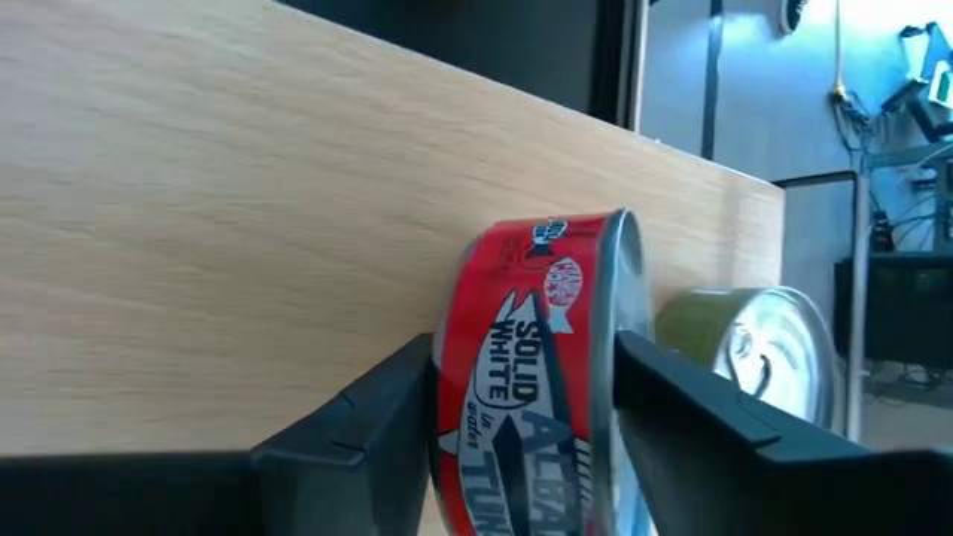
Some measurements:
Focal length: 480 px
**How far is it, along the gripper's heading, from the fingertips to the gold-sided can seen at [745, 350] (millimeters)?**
The gold-sided can seen at [745, 350]: 53 millimeters.

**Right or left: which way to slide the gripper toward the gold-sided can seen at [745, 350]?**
The gold-sided can seen at [745, 350]? right.

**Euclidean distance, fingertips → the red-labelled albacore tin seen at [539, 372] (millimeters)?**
30 millimeters, roughly.

